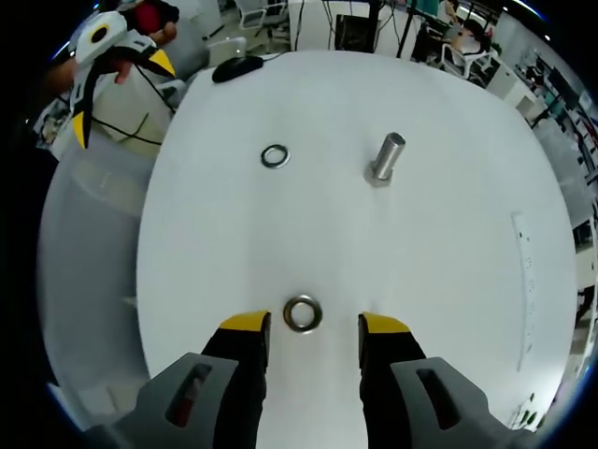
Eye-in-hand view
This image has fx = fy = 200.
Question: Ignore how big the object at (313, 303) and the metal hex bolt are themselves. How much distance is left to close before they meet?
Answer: 132 mm

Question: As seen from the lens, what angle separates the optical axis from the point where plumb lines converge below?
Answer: 19 deg

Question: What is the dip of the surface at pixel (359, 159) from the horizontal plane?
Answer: 0 deg

